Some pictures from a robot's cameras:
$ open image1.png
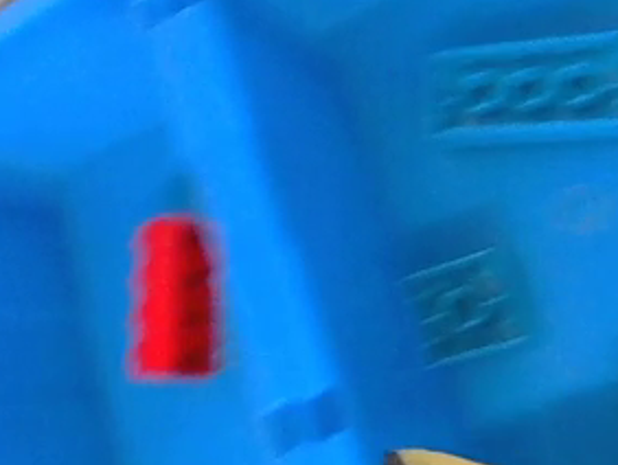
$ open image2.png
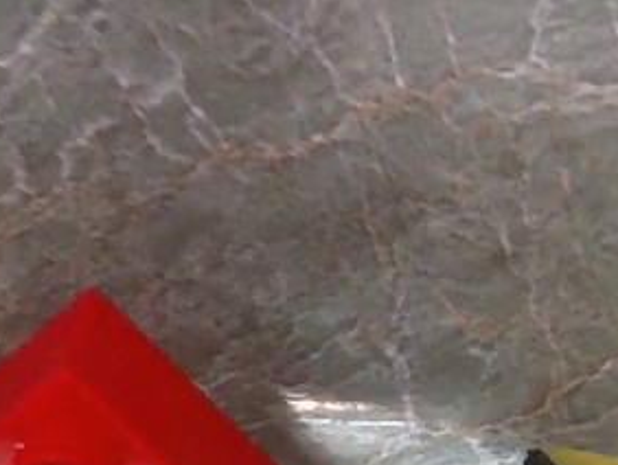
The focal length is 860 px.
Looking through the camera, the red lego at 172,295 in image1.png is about 0.341 m away.
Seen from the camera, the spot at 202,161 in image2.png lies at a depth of 0.092 m.
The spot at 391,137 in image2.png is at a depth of 0.093 m.
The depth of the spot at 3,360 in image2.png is 0.098 m.
